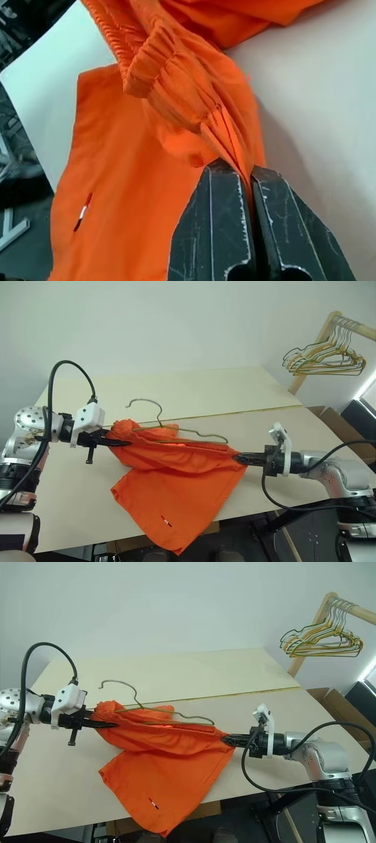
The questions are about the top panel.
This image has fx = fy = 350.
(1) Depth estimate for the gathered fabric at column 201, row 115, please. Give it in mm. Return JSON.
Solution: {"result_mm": 102}
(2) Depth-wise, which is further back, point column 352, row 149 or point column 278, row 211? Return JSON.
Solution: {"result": "point column 352, row 149"}
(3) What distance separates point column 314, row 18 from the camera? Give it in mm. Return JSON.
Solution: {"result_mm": 264}
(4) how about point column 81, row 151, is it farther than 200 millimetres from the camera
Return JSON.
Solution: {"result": true}
